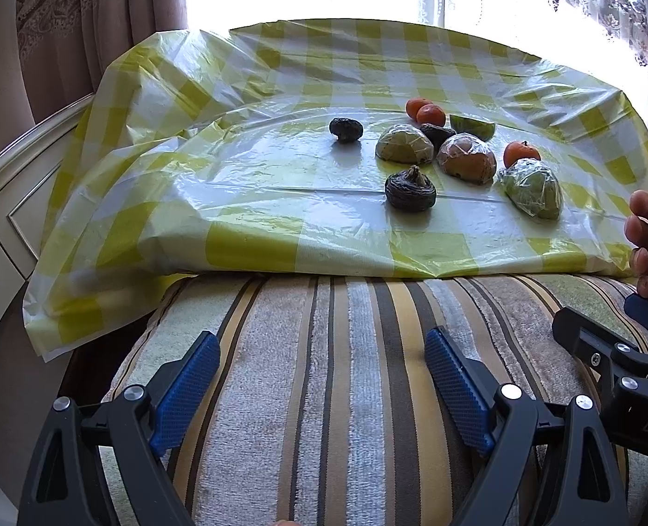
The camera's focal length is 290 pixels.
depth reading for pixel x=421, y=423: 0.091 m.
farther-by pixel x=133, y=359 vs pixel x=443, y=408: 0.035 m.
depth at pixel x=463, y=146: 0.233 m.
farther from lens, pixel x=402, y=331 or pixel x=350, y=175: Pixel x=350, y=175.
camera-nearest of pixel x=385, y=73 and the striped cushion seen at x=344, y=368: The striped cushion seen at x=344, y=368.
